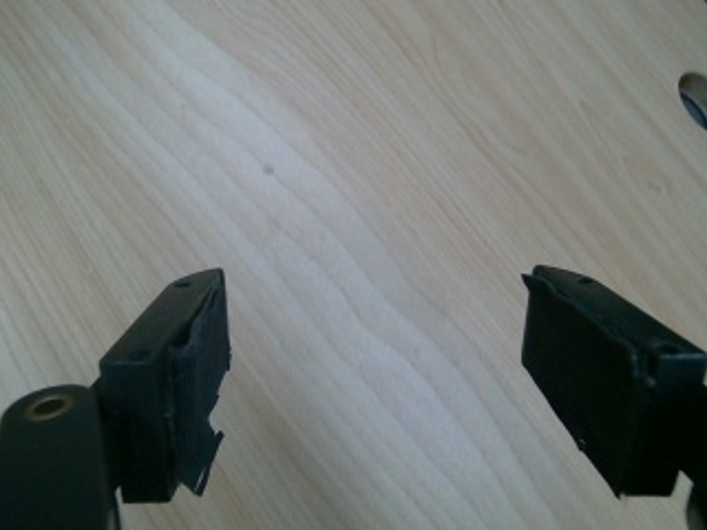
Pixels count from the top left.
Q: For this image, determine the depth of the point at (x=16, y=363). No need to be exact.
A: about 140mm
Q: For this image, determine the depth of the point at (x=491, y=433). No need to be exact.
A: about 187mm
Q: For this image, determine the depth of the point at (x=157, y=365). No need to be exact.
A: about 64mm
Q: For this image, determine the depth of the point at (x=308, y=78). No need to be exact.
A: about 213mm
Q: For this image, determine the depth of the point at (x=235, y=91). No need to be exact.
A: about 198mm
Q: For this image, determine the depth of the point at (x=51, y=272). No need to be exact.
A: about 152mm
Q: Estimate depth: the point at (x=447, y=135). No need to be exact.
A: about 230mm
